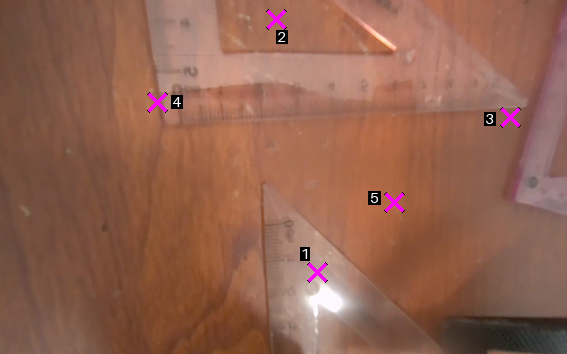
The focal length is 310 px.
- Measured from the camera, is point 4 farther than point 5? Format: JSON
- {"answer": false}
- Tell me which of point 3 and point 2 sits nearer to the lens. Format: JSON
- {"answer": "point 2"}
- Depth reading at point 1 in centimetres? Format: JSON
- {"answer_cm": 9.4}
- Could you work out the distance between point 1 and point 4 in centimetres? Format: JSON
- {"answer_cm": 6.3}
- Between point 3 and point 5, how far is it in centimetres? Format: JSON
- {"answer_cm": 5.2}
